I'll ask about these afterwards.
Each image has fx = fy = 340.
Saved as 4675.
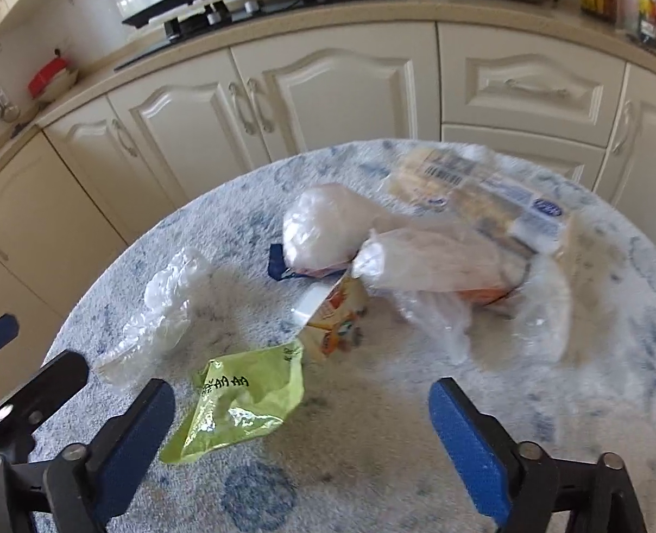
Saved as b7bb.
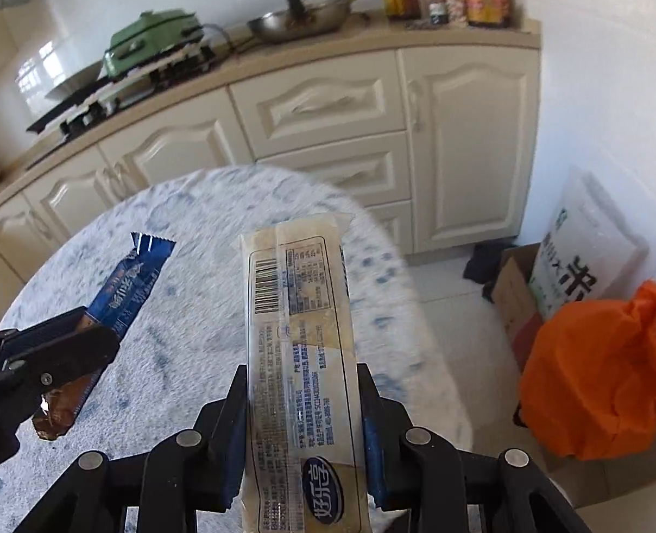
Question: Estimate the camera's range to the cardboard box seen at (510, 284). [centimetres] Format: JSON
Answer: {"estimate_cm": 83.9}

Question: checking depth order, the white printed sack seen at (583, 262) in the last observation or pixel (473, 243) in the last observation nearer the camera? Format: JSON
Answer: {"estimate": "white printed sack seen at (583, 262) in the last observation"}

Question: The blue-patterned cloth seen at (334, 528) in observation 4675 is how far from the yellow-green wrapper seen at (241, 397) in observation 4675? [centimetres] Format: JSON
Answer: {"estimate_cm": 7.4}

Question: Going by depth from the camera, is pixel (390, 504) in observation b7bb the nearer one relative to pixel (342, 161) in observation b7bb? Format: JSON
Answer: {"estimate": true}

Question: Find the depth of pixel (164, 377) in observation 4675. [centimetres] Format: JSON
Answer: {"estimate_cm": 17.5}

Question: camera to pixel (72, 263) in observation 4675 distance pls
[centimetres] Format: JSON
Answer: {"estimate_cm": 94.6}

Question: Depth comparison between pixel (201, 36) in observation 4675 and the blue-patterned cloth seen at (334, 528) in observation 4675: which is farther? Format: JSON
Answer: {"estimate": "pixel (201, 36) in observation 4675"}

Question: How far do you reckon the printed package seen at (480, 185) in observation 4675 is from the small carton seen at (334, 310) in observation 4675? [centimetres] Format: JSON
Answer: {"estimate_cm": 11.7}

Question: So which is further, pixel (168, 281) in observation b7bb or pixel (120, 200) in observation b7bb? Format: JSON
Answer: {"estimate": "pixel (120, 200) in observation b7bb"}

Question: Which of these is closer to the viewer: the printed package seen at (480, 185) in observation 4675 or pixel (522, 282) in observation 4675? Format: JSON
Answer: {"estimate": "pixel (522, 282) in observation 4675"}

